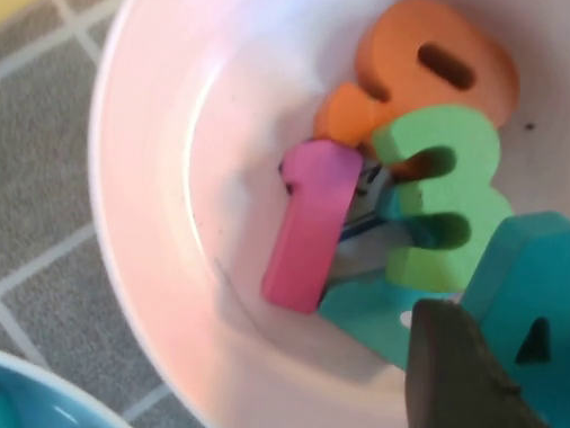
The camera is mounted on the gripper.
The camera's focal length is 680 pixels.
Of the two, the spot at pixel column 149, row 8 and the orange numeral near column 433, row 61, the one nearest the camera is the spot at pixel column 149, row 8.
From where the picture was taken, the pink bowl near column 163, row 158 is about 14 centimetres away.
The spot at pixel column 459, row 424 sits 7 centimetres from the camera.
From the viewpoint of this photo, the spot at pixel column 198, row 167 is 14 centimetres away.
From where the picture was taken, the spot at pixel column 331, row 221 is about 14 centimetres away.
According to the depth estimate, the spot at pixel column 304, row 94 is 15 centimetres from the camera.
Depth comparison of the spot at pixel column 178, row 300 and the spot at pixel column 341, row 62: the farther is the spot at pixel column 341, row 62.
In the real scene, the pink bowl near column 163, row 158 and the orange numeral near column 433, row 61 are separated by 6 centimetres, point to point.
